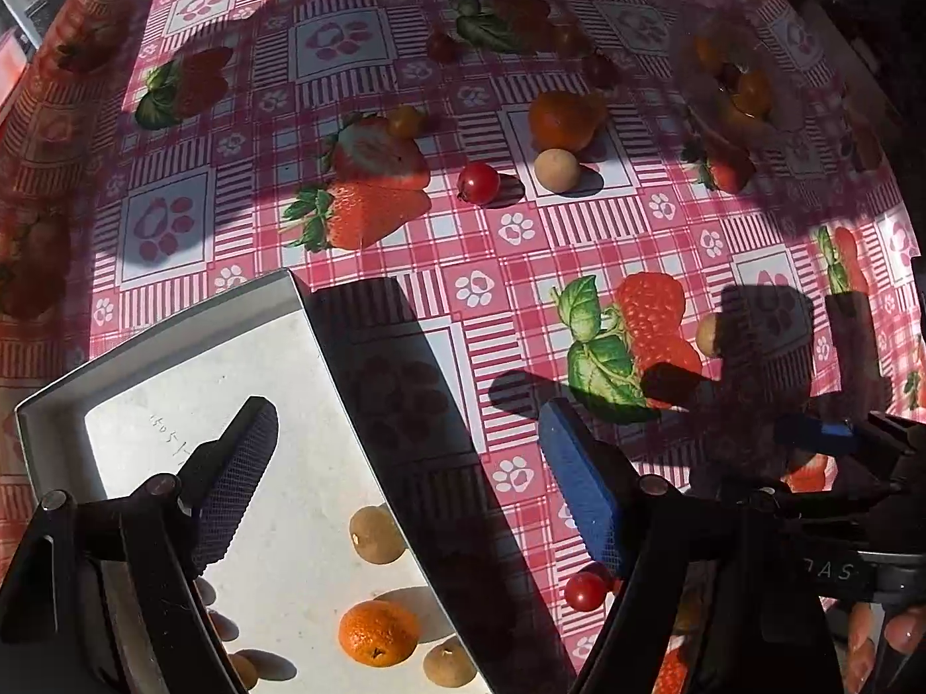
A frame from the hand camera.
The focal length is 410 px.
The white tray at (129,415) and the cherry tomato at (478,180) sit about 0.229 m from each other.
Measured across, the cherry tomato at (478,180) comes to 0.021 m.
